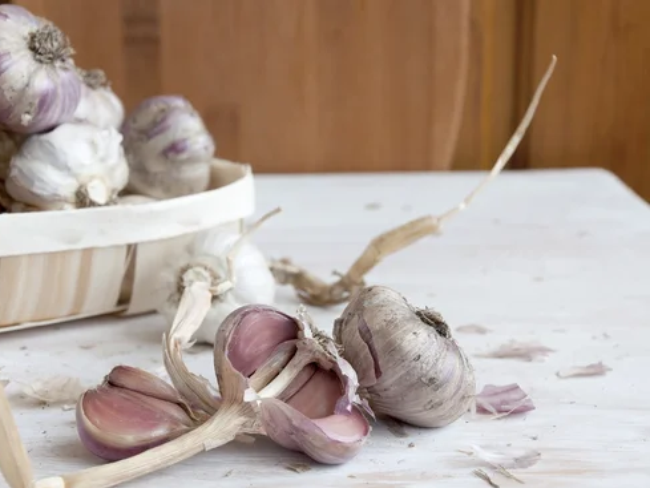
Input: How far apart are the dried garlic stem at 88,478 and the garlic in basket at 68,168 in real space, point to point? No need to be exact.
Output: Estimated: 20 centimetres.
Input: Determine the length of the garlic in basket at 68,168. No need to be exact.
Output: Around 5 centimetres long.
